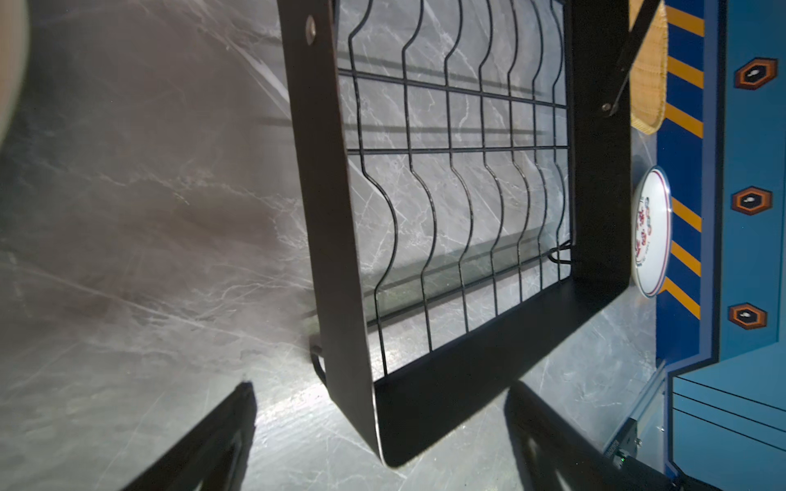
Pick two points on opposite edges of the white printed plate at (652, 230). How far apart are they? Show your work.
Physical size ≈ 20.0 cm
Opposite edges: (652, 167), (652, 296)
Apparent size = 296 − 167 = 129 px
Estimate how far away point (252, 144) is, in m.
0.141
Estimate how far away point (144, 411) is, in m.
0.122
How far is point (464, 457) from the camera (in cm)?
24.4
